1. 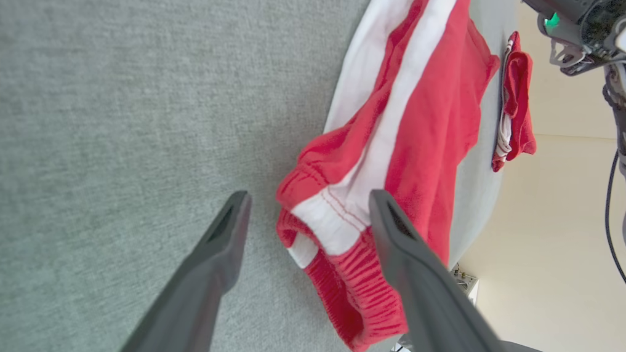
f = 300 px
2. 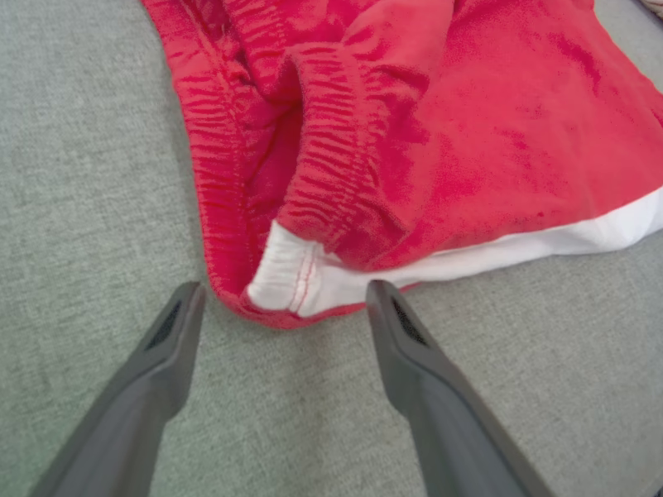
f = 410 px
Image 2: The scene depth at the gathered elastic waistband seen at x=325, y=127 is 0.088 metres.
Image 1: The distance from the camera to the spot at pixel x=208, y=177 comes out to 0.121 metres.
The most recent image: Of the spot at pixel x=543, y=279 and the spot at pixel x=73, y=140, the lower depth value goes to the spot at pixel x=73, y=140.
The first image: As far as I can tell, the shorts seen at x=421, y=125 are 0.153 metres from the camera.
